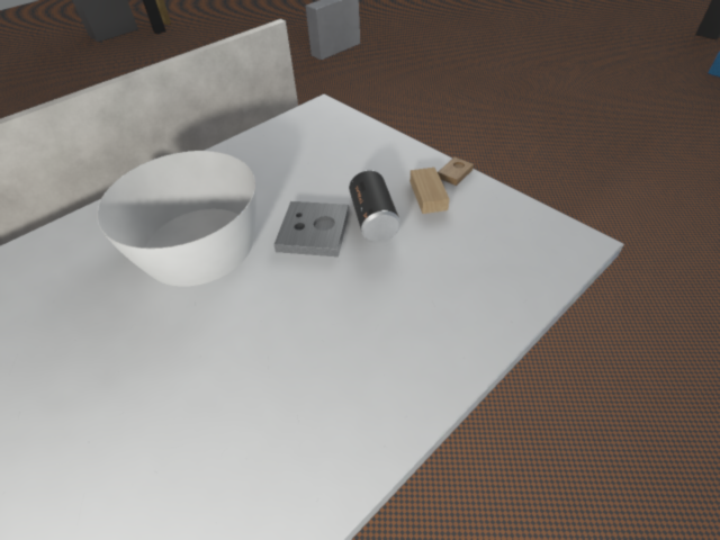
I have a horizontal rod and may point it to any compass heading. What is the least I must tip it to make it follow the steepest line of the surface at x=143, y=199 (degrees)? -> roughly 76°
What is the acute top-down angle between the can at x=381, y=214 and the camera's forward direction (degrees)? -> roughly 9°
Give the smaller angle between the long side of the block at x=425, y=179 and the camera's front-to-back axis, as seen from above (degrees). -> roughly 6°
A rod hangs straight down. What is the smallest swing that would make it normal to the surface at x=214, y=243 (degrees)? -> roughly 81°
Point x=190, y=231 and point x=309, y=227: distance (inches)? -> roughly 9 in
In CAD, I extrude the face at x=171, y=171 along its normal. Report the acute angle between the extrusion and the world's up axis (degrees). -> roughly 79°
